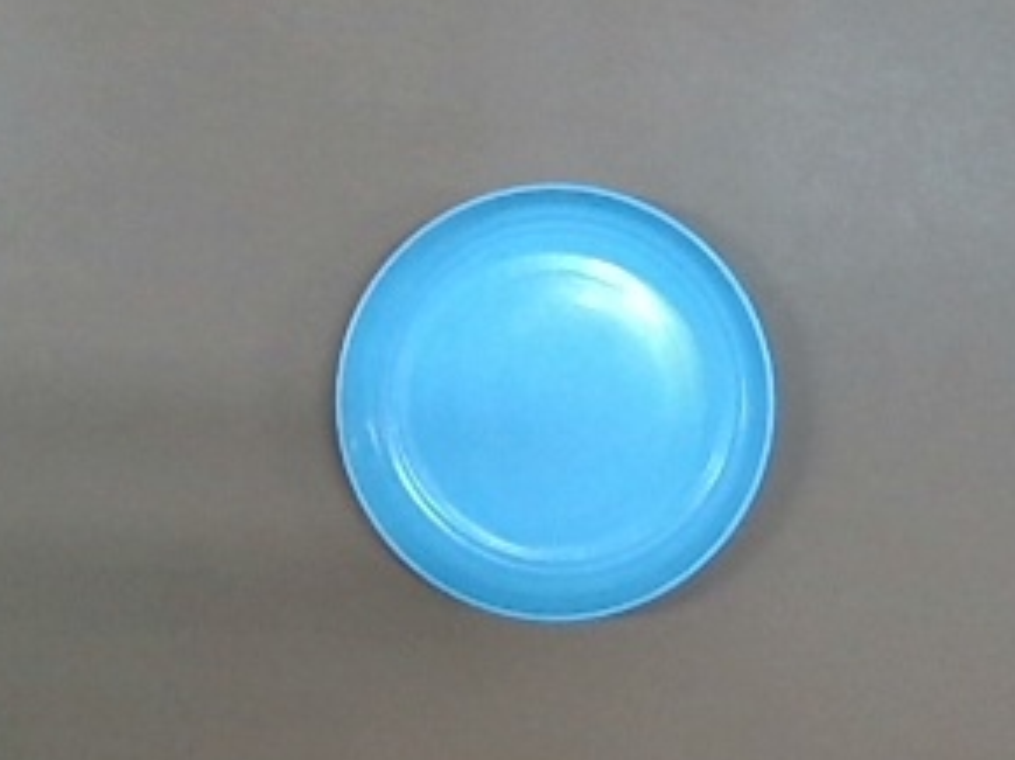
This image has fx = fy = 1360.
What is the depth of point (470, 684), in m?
0.64
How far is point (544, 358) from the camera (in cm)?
62.9
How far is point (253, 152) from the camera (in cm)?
63.3
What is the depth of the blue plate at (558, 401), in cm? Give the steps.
Actual size: about 19.9 cm
Opposite edges: (337, 402), (775, 402)
Size in the image = 775 - 337 = 438 px
Distance from the camera = focal length * actual size / size in the image = 1360 * 19.9 / 438 = 61.8 cm
